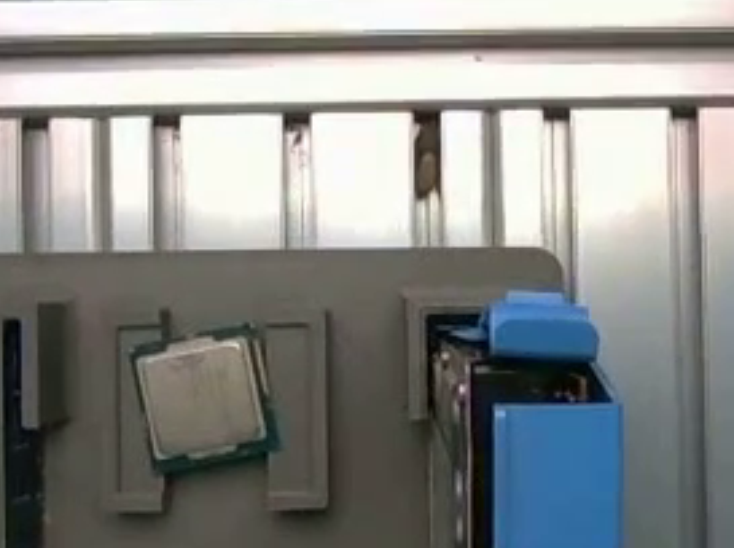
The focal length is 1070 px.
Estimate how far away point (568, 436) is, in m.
0.167
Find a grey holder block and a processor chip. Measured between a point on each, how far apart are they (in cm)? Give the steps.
Grey holder block: pixel (297, 337), depth ≈ 30.8 cm
Processor chip: pixel (202, 382), depth ≈ 30.3 cm
Offset across the image ≈ 2.9 cm
Depth offset = 30.8 − 30.3 = 0.5 cm
Distance = √(offset across the image² + depth offset²) = √(2.9² + 0.5²) = 2.9 cm
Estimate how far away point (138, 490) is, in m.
0.305
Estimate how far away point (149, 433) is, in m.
0.304
